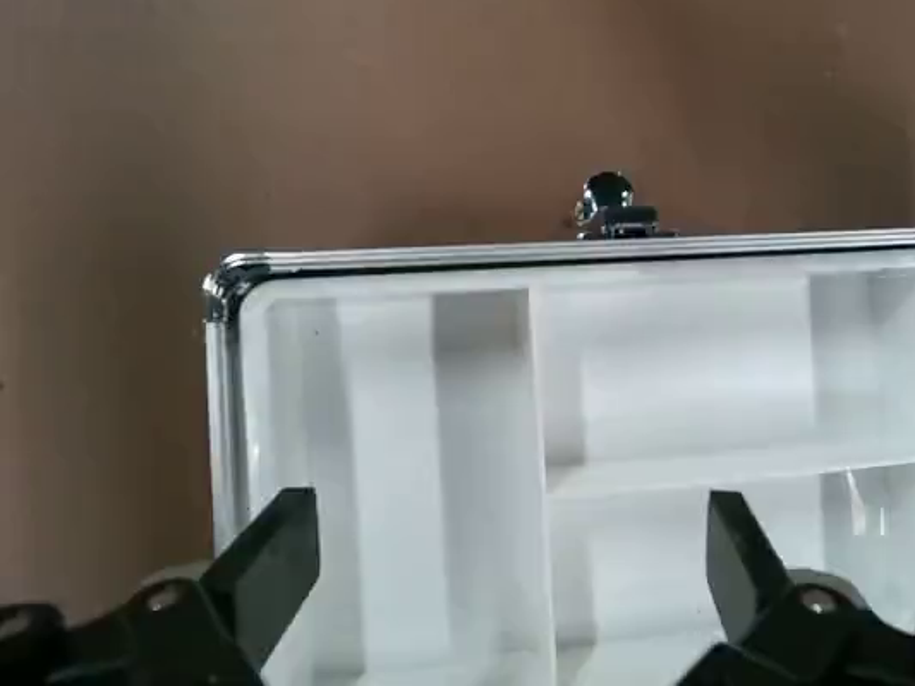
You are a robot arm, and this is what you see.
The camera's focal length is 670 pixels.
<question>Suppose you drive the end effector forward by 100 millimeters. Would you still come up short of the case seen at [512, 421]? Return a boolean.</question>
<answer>false</answer>
